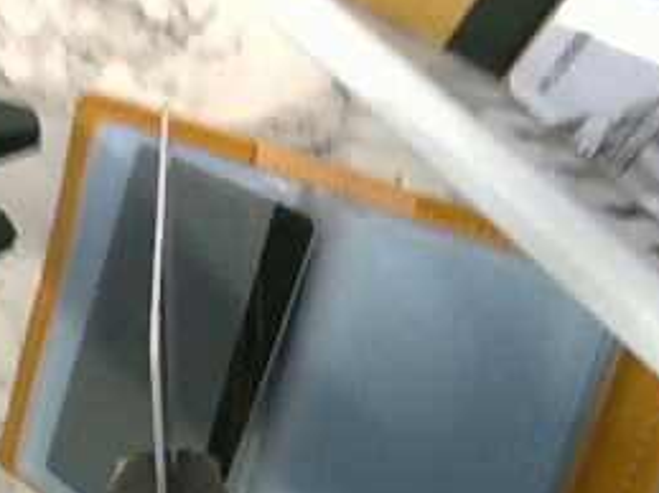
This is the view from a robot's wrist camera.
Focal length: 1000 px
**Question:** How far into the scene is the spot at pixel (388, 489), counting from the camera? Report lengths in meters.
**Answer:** roughly 0.191 m

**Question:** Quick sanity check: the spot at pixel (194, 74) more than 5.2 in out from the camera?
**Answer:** yep

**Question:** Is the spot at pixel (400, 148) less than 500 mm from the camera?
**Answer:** yep

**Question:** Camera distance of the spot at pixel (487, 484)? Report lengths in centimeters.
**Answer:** roughly 18.0 cm

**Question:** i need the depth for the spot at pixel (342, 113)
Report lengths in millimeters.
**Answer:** roughly 213 mm

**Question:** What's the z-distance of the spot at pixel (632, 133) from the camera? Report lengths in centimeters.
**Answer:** roughly 16.5 cm

